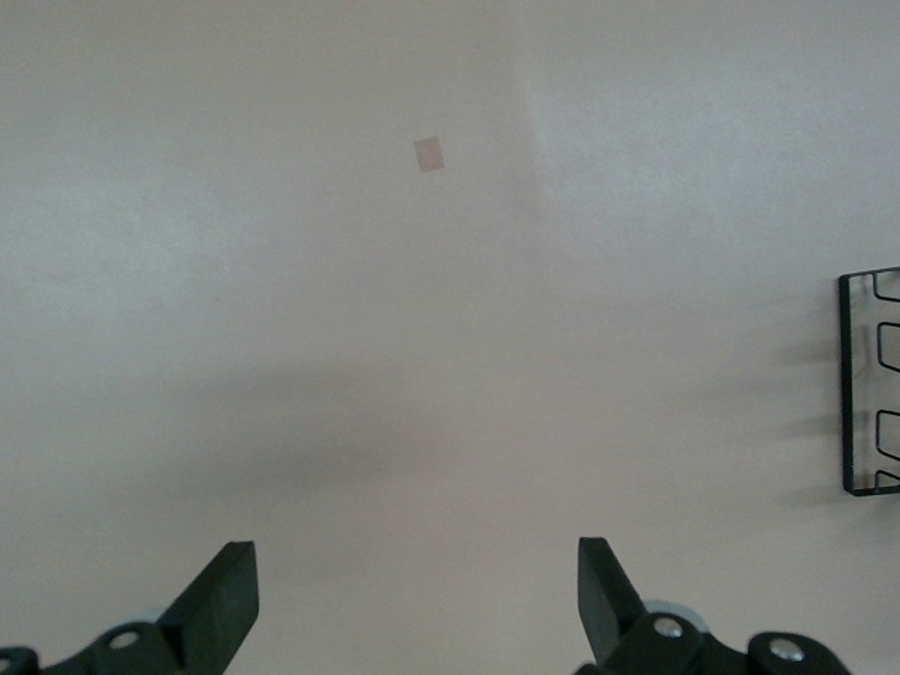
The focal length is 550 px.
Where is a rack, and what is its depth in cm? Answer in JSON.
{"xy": [866, 294], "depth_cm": 52.7}
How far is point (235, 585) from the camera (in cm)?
13.7
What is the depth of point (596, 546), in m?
0.14
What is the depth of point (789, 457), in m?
0.55
